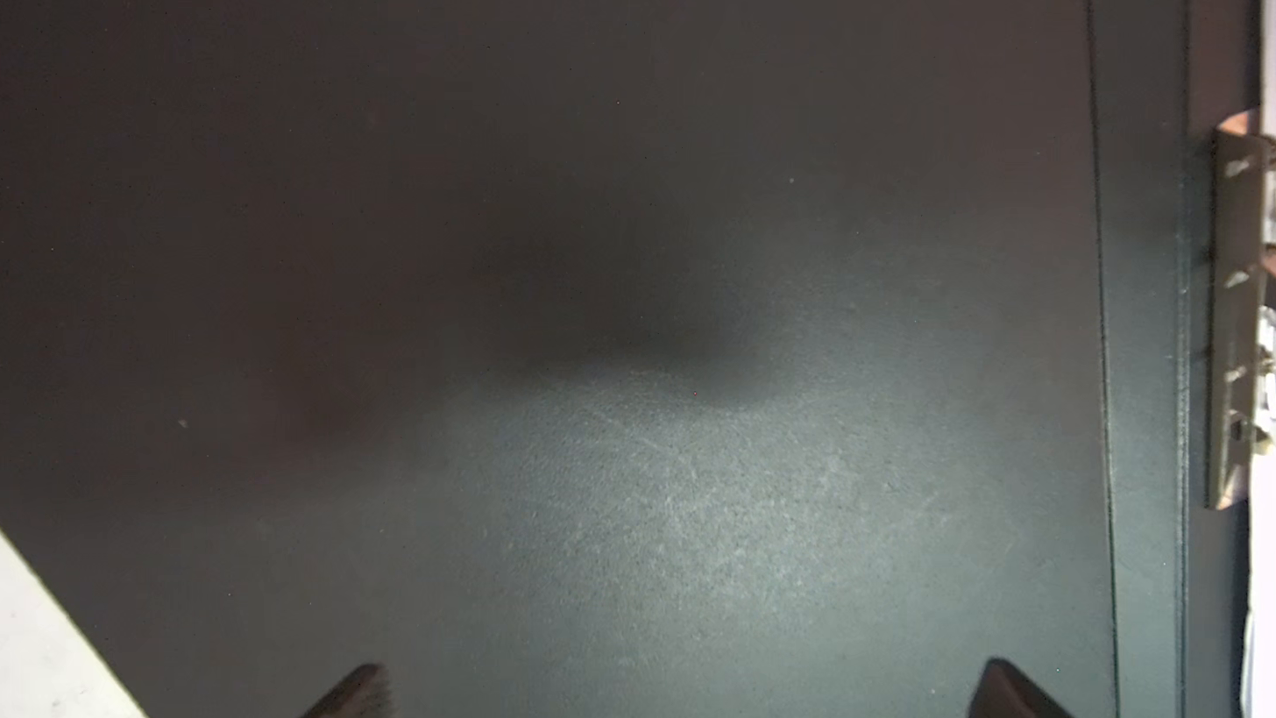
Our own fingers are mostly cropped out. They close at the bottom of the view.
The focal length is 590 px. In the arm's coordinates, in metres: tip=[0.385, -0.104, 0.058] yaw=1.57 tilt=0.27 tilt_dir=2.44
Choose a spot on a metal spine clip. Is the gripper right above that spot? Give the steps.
Metal spine clip: at (1248, 327)
Going straight down, the gripper lands at: (630, 551)
Gap right in the image ≈ 0.163 m
Gap up in the image ≈ 0.045 m
Image right, in the arm's axes = (cos(yaw), sin(yaw)) = (cos(1.57), sin(1.57)) = (0.001, 1.000)
Image up, in the arm's axes = (-sin(yaw), cos(yaw)) = (-1.000, 0.001)
Move = gap right * image right + gap up * image up = 0.163 * (0.001, 1.000) + 0.045 * (-1.000, 0.001) = (-0.045, 0.163) m
New position = tip + move = (0.385, -0.104) + (-0.045, 0.163) = (0.340, 0.059) m
Length of the move = sqrt((-0.045)^2 + 0.163^2) = 0.169 m
Lined up (within 0.02 m)? 0.169 >= 0.02, so no
